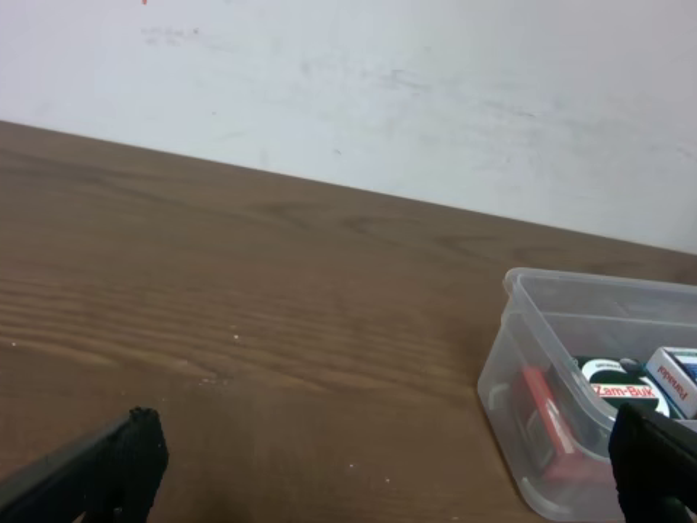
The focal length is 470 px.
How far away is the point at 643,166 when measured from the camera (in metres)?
0.597

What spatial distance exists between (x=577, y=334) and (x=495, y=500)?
14.1cm

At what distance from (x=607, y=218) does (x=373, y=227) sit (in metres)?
0.350

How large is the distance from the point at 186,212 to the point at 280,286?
0.478 feet

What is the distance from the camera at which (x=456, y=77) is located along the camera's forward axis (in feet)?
1.764

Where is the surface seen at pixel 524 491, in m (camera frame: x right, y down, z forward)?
(0.107, 0.139, 0.278)

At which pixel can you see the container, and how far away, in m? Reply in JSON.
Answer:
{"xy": [519, 362], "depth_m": 0.289}

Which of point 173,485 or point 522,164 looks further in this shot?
point 522,164

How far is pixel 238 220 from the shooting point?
1.618 feet

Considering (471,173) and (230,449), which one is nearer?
(230,449)

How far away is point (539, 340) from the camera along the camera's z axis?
262 mm

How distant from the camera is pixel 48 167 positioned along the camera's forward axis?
1.668 ft

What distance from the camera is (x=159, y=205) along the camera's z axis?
0.487m

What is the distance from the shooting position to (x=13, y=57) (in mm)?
533

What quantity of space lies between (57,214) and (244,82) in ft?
0.790

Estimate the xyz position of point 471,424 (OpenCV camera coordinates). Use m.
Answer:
(0.085, 0.112, 0.319)

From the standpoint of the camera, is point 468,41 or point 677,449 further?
point 468,41

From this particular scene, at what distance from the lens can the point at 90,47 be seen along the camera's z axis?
526mm
